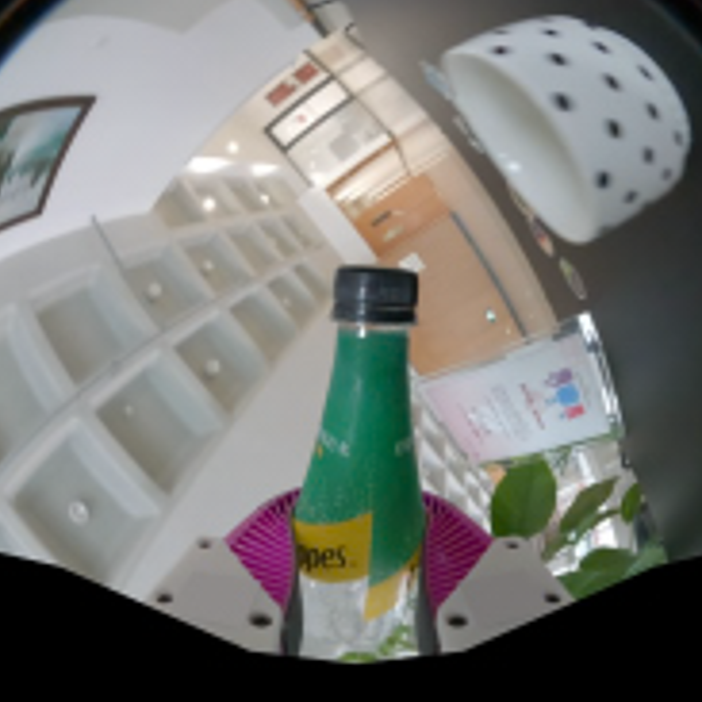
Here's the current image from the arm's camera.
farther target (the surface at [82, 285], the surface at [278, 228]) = surface at [278, 228]
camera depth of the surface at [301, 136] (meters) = 6.8
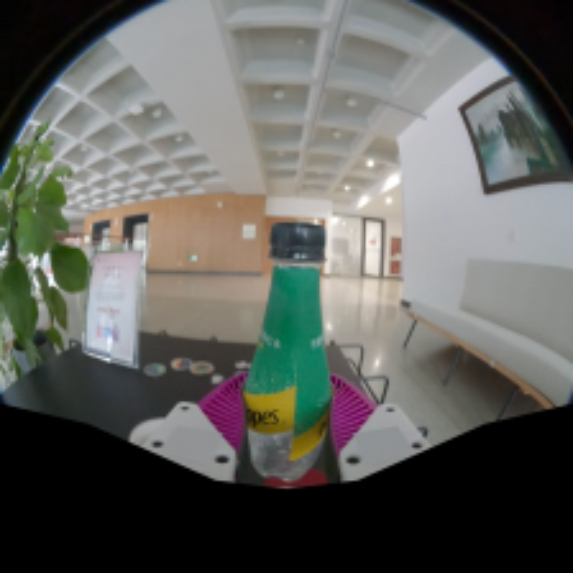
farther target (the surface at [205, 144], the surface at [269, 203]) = surface at [269, 203]
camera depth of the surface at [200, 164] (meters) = 4.9
